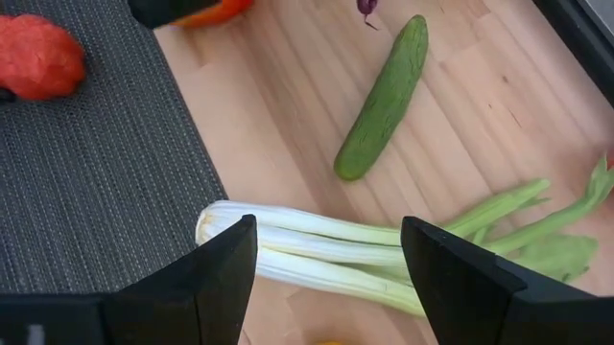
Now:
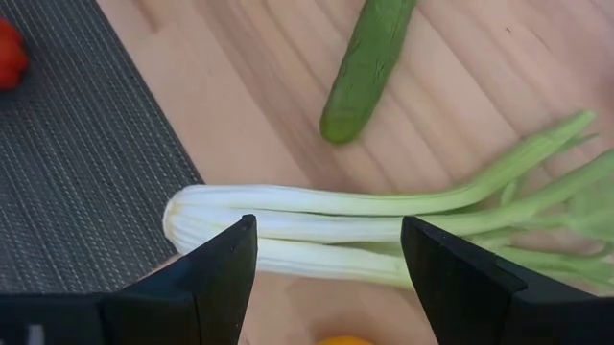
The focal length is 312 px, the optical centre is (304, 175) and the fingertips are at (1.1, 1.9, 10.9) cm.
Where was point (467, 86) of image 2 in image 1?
[455, 147]
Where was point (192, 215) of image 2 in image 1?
[221, 225]
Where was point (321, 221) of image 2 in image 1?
[328, 243]
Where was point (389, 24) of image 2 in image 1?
[400, 92]
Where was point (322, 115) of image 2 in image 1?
[337, 156]
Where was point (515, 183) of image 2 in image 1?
[485, 229]
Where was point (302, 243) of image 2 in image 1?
[310, 259]
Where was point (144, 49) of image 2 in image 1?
[190, 80]
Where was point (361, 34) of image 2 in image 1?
[376, 97]
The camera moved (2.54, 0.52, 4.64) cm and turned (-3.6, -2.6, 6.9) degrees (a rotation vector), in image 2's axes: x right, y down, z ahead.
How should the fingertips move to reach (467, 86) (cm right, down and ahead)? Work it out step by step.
Same point in image 1: (455, 147)
Lens distortion: small
With the camera's turn undone = (455, 147) rotated by (3.6, 2.6, -6.9) degrees = (469, 107)
Parallax in y = 107 - 86 = 21 px
Pixels from centre = 107 - 175 = -68 px
Depth = (focal length * move down - pixels from centre * move ahead) / parallax = (312 * 0.52 - (-68) * 4.64) / 21 = (162.24 - (-315.52)) / 21 = 477.76 / 21 = 22.8 cm
Right of the camera ≈ 12.1 cm
Down from the camera ≈ -6.6 cm
From the fingertips = (right, down, depth) - fingertips = (12.1, -6.6, 22.8) - (1.1, 1.9, 10.9) = (11.0, -8.5, 11.9) cm
Would closing now pinch that exact spot? no
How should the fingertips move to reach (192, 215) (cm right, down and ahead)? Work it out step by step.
Same point in image 1: (221, 225)
Lens distortion: small
With the camera's turn undone = (221, 225) rotated by (3.6, 2.6, -6.9) degrees = (242, 213)
Parallax in x = 242 - 192 = 50 px
Pixels from centre = 242 - 304 = -62 px
Depth = (focal length * move right - pixels from centre * move ahead) / parallax = (312 * 2.54 - (-62) * 4.64) / 50 = (792.48 - (-287.68)) / 50 = 1080.16 / 50 = 21.6 cm
Right of the camera = (x - centre x) * depth / focal length = (192 - 304) * 21.6 / 312 = -7.8 cm
Down from the camera = (y - centre y) * depth / focal length = (215 - 175) * 21.6 / 312 = 2.8 cm
From the fingertips = (right, down, depth) - fingertips = (-7.8, 2.8, 21.6) - (1.1, 1.9, 10.9) = (-8.9, 0.9, 10.7) cm
Would closing now pinch that exact spot? no
